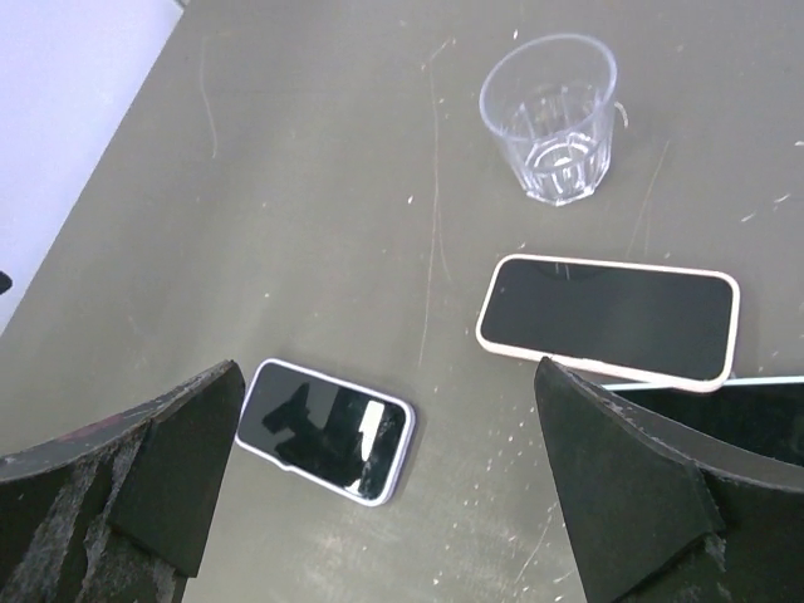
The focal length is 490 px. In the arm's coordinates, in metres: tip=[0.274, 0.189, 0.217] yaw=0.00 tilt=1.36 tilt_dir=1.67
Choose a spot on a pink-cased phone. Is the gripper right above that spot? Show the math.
Pink-cased phone: pixel (607, 317)
Going straight down, the gripper lands at: (522, 467)
Gap right in the picture ~ 0.068 m
Gap up in the picture ~ 0.084 m
Picture right, in the arm's axes = (cos(yaw), sin(yaw)) = (cos(0.00), sin(0.00)) = (1.000, 0.000)
Picture up, in the arm's axes = (-sin(yaw), cos(yaw)) = (0.000, 1.000)
Move = gap right * picture right + gap up * picture up = 0.068 * (1.000, 0.000) + 0.084 * (0.000, 1.000) = (0.068, 0.084) m
Target = tip + move = (0.274, 0.189) + (0.068, 0.084) = (0.342, 0.273) m
Length of the move = sqrt(0.068**2 + 0.084**2) = 0.108 m
Lined up (within 0.02 m)? 0.108 >= 0.02, so no
